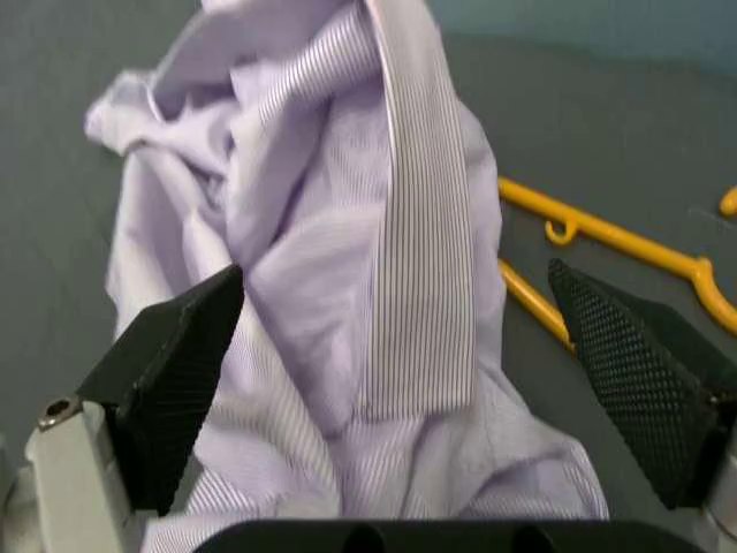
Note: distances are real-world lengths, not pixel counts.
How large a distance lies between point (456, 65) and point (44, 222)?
44.5 centimetres

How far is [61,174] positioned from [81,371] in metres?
0.199

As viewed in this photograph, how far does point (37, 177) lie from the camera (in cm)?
37.1

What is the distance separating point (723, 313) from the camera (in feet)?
0.822

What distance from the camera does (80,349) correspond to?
0.271 meters

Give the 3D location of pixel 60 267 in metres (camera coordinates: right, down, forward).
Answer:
(-0.257, -0.007, 0.311)

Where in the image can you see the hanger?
(599, 236)

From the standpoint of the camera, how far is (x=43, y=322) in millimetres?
285

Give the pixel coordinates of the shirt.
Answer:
(346, 287)

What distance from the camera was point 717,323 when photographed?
10.00 inches

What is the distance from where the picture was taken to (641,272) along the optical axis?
277 mm

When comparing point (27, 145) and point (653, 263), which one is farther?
point (27, 145)

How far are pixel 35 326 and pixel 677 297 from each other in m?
0.480

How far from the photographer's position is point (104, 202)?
348mm

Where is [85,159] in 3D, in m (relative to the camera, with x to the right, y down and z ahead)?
(-0.288, -0.093, 0.381)

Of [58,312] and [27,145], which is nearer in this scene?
[58,312]

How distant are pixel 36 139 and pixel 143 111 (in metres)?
0.173

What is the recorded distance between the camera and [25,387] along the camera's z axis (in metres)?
0.259
